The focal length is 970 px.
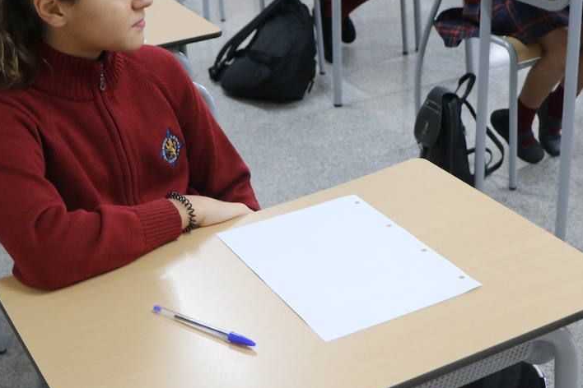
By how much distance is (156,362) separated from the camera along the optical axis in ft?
3.40

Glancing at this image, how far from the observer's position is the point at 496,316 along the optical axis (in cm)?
106

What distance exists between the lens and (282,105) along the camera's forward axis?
3.39 m

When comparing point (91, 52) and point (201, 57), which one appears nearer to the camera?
point (91, 52)

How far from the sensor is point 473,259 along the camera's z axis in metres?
1.17

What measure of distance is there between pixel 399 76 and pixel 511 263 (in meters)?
2.48

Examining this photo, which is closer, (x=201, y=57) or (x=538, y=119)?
(x=538, y=119)

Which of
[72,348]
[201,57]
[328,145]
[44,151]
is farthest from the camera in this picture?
[201,57]

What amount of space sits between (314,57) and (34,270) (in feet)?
7.65

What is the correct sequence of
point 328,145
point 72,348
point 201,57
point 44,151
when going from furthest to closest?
point 201,57
point 328,145
point 44,151
point 72,348

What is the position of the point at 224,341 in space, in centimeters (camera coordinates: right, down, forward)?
(-7, 16, 106)

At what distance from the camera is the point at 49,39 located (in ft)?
4.25

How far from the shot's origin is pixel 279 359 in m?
1.02

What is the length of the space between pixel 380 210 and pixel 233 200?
260mm

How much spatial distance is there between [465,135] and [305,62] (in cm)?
91

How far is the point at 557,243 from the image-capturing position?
3.90 feet

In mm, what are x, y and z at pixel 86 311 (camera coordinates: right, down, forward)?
(-237, 136, 1138)

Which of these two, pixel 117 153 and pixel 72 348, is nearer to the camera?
pixel 72 348

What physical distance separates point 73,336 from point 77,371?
70mm

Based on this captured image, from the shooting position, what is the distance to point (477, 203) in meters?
1.30

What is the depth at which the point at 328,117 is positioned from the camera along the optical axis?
10.7 ft

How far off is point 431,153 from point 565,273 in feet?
4.10

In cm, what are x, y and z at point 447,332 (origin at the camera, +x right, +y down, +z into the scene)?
(17, 15, 104)
